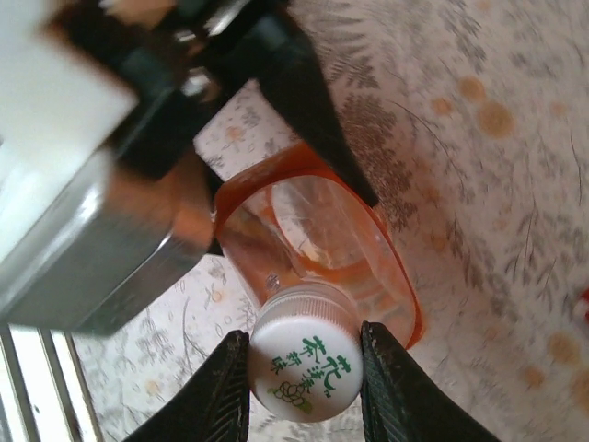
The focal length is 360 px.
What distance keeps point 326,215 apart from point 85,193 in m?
0.092

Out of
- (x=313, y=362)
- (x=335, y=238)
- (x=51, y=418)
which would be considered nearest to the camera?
(x=313, y=362)

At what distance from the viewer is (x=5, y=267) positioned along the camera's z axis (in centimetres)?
6.2

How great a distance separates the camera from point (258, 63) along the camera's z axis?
0.100 metres

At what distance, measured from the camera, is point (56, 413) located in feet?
0.924

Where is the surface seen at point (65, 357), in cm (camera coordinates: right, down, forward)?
(-18.9, 11.0, 29.2)

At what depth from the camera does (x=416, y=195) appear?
13.17 inches

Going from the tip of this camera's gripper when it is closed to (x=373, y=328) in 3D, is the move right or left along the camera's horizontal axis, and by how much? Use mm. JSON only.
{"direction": "right", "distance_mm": 17}

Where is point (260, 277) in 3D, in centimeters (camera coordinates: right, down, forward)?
(-1.5, 2.2, 14.9)

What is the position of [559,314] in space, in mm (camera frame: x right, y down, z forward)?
(235, 80, 316)

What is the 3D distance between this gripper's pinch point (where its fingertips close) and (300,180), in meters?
0.059

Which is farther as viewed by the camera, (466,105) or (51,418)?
(466,105)

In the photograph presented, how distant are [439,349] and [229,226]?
248mm

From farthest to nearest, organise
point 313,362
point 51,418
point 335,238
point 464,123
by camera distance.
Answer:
point 464,123 → point 51,418 → point 335,238 → point 313,362

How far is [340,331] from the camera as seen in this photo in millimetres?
85

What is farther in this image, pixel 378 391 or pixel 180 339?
pixel 180 339

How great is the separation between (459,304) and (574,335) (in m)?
0.105

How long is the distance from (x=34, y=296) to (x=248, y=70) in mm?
76

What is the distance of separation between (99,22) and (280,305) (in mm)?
69

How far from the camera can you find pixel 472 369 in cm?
30.3

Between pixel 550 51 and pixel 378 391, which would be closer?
pixel 378 391

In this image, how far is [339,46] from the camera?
36.6 centimetres

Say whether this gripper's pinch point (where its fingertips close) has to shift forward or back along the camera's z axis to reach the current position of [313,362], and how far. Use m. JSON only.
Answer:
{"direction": "back", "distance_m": 0.025}

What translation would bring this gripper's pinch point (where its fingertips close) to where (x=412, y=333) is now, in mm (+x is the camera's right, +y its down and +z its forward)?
(43, 10, 43)

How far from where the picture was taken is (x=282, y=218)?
13.7 centimetres

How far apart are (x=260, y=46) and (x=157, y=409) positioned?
0.963 feet

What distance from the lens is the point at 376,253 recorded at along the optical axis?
0.452ft
